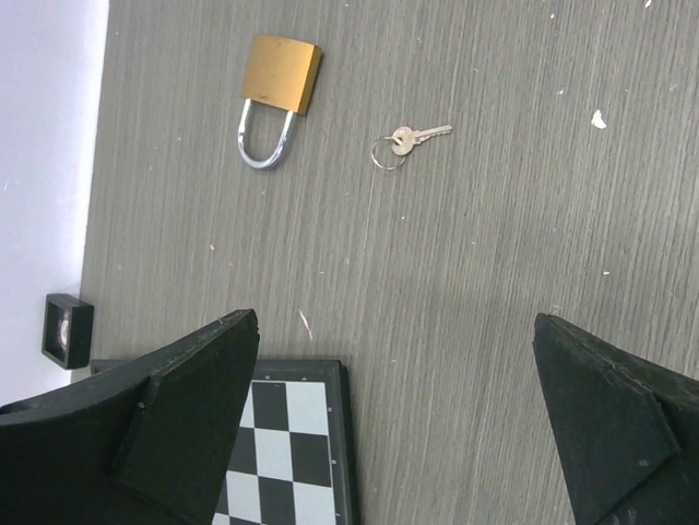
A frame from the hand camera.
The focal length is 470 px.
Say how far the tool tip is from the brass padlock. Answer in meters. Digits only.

0.274

